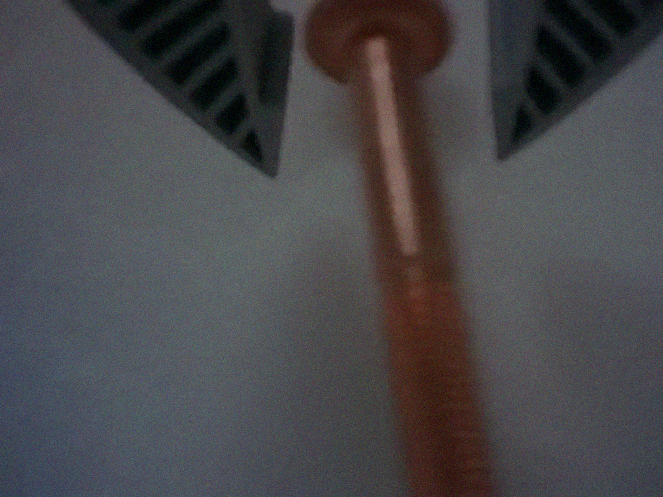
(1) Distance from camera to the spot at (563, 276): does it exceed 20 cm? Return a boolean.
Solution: False
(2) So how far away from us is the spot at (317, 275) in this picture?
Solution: 14 cm
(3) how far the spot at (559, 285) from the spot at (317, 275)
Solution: 7 cm
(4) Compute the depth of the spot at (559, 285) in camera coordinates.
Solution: 14 cm
